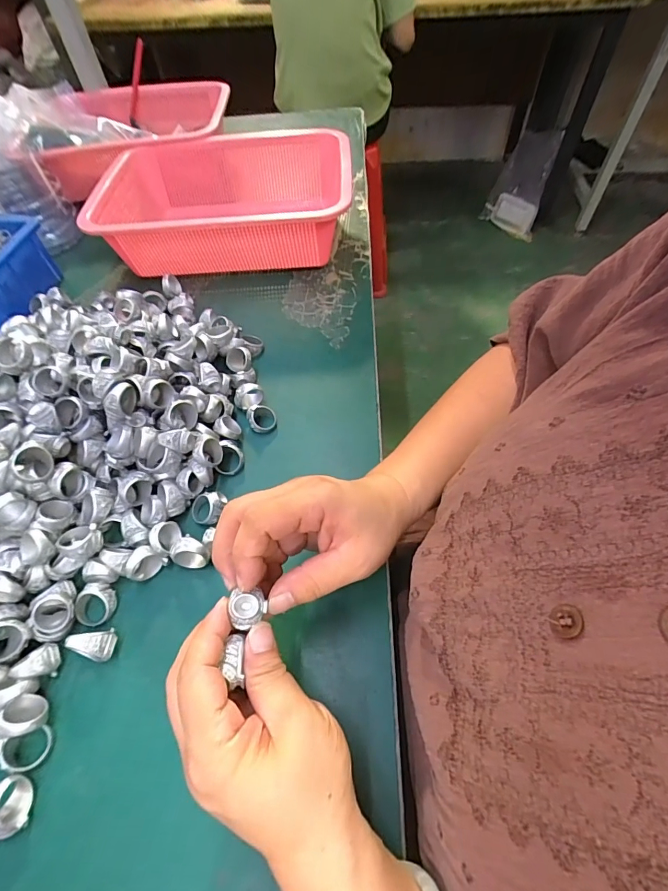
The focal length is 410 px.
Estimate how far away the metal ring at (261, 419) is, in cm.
37.5
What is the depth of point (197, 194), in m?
0.476
